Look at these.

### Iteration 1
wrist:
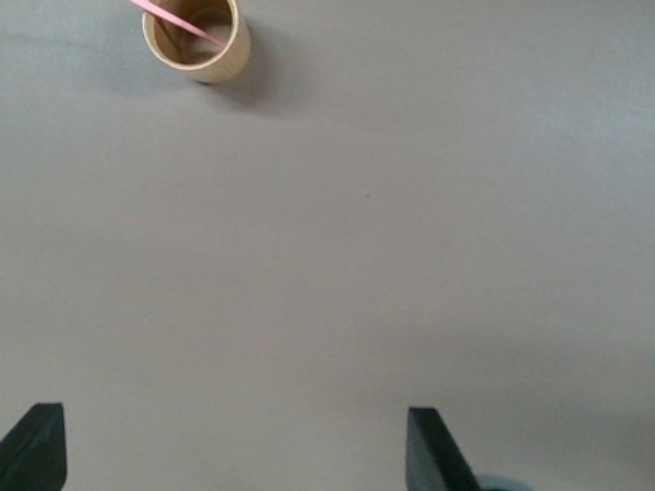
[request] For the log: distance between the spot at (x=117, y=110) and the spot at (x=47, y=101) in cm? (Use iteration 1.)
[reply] I get 7.6 centimetres.

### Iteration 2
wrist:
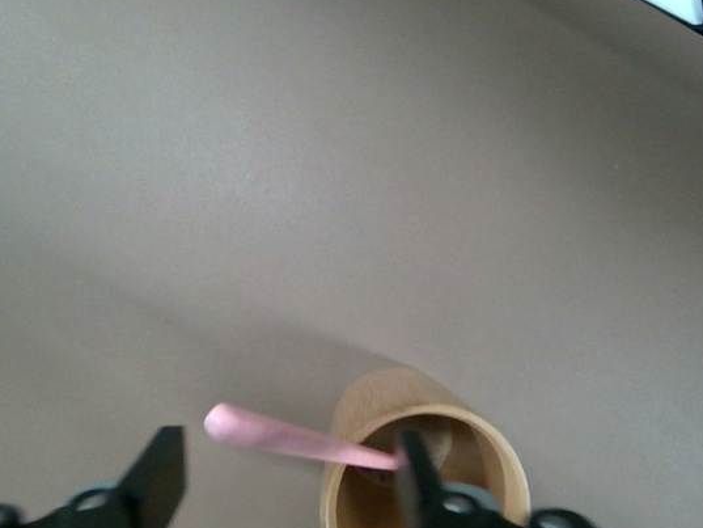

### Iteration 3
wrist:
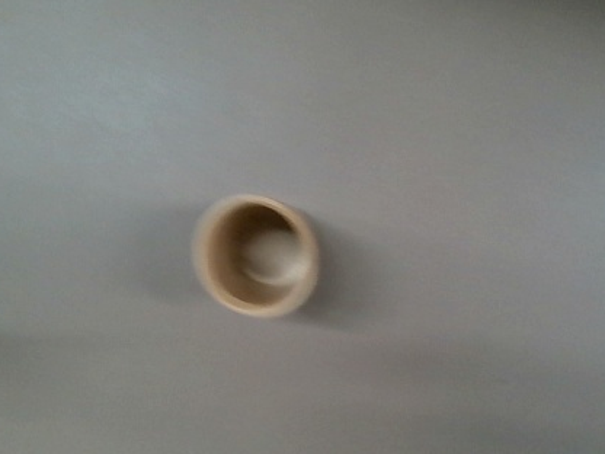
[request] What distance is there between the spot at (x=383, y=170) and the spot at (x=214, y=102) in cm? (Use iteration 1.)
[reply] Straight line: 19.1 centimetres.
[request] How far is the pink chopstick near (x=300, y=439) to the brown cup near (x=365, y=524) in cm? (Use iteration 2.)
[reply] Looks like 11.4 centimetres.
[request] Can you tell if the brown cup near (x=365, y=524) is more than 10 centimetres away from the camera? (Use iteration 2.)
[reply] Yep
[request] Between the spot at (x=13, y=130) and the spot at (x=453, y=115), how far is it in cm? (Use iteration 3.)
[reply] My estimate is 38.8 centimetres.
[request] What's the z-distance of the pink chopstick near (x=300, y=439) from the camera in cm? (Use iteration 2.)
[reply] The depth is 15.5 centimetres.
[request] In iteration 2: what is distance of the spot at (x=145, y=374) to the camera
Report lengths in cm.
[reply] Looks like 31.8 centimetres.
